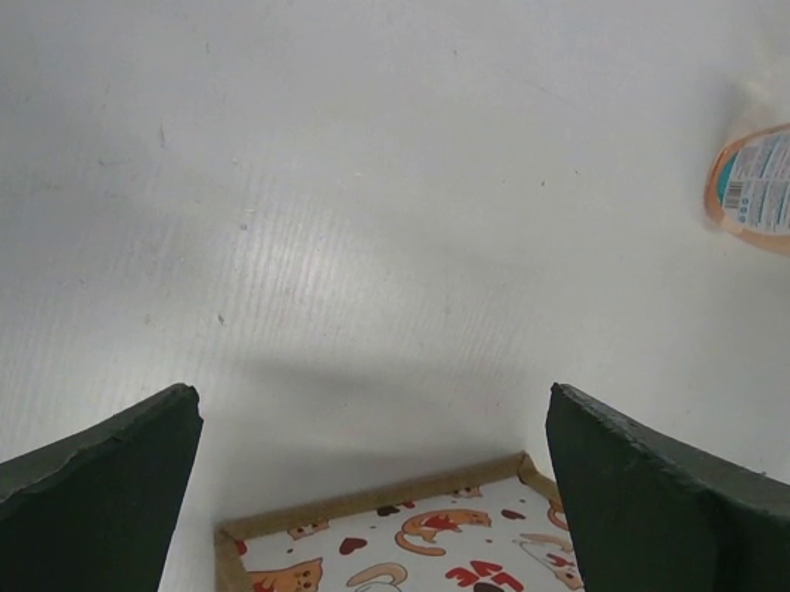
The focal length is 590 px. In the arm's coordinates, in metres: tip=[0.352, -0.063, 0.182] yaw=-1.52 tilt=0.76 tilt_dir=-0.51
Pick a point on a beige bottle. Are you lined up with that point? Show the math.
Beige bottle: at (778, 183)
Where the gripper would land if lowered vertically: (229, 286)
Offset right in the picture ~ 0.343 m
Offset up in the picture ~ 0.050 m
Picture right, in the arm's axes = (cos(yaw), sin(yaw)) = (cos(-1.52), sin(-1.52)) = (0.051, -0.999)
Picture up, in the arm's axes = (-sin(yaw), cos(yaw)) = (0.999, 0.051)
Move = offset right * picture right + offset up * picture up = 0.343 * (0.051, -0.999) + 0.050 * (0.999, 0.051) = (0.067, -0.340) m
New position = tip + move = (0.352, -0.063) + (0.067, -0.340) = (0.419, -0.403) m
Length of the move = sqrt(0.067**2 + (-0.340)**2) = 0.347 m
Lined up (within 0.02 m)? 0.347 >= 0.02, so no
